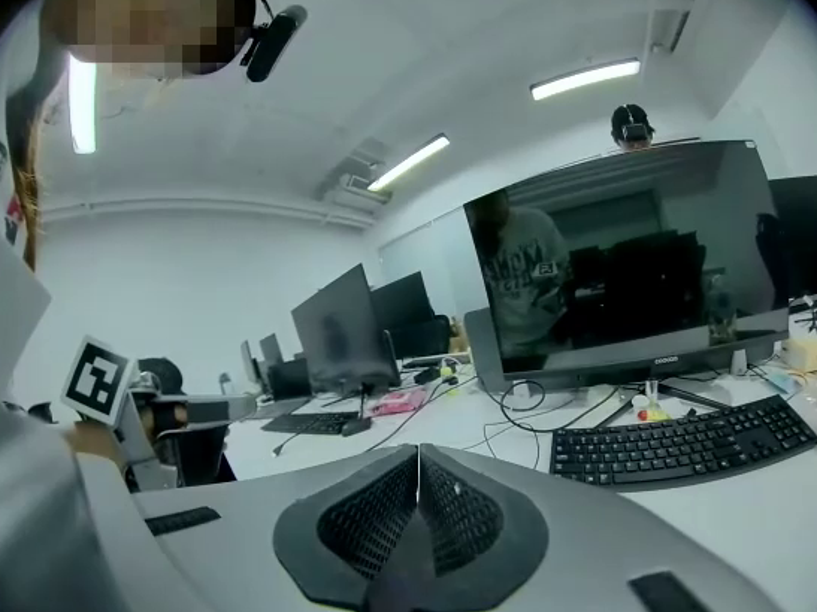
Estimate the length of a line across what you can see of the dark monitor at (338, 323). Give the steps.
Actual size ≈ 37.8 cm
Edge pixels: (327, 286), (358, 387)
Size in the image = √((358 - 327)² + (387 - 286)²) = 106 px
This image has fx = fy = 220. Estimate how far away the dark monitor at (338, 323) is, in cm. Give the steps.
Depth = focal length · actual size / size in the image = 220 · 37.8 / 106 = 78.5 cm
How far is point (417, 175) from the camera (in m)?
2.988
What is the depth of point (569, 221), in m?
0.307
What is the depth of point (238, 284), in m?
2.295
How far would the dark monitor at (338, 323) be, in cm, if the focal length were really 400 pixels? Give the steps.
Depth = focal length · actual size / size in the image = 400 · 37.8 / 106 = 142.6 cm
